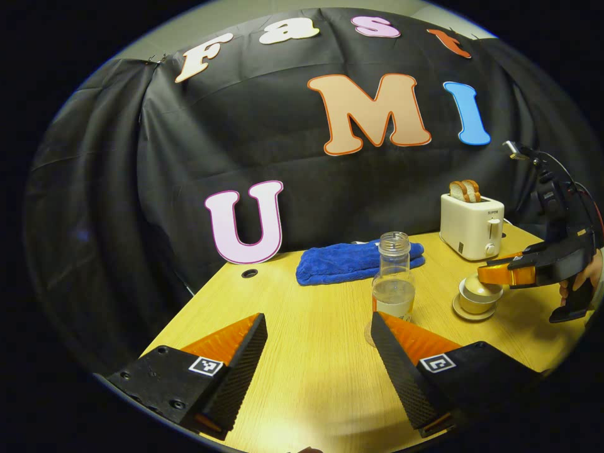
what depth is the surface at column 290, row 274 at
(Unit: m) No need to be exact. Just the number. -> 0.55
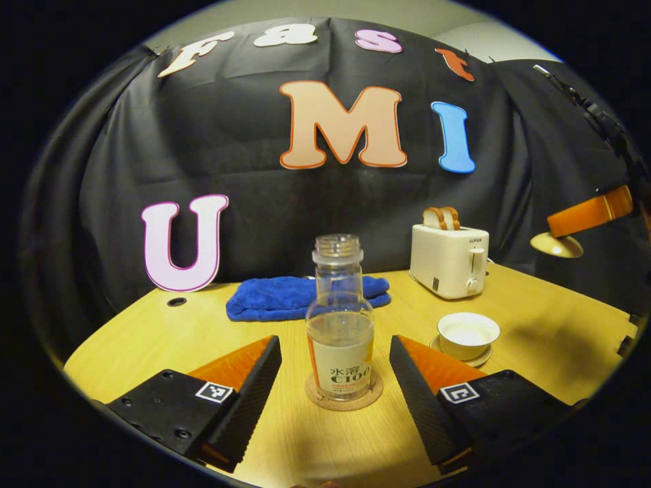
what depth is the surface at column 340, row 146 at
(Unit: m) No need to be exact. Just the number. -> 0.49
